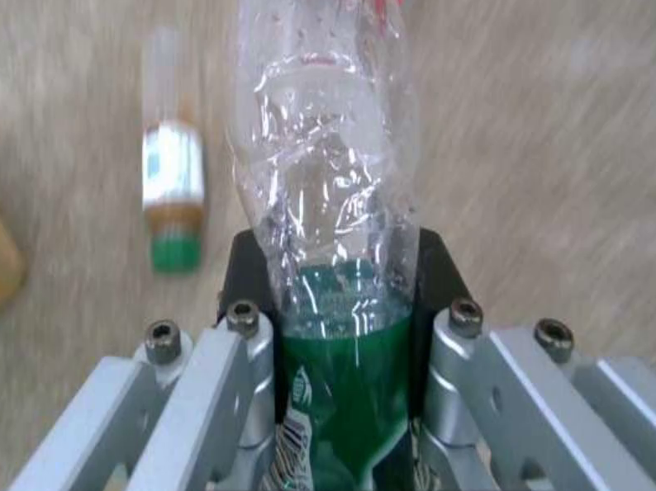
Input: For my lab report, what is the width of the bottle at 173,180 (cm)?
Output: 5.1 centimeters.
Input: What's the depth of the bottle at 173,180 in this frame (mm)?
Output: 335 millimeters.
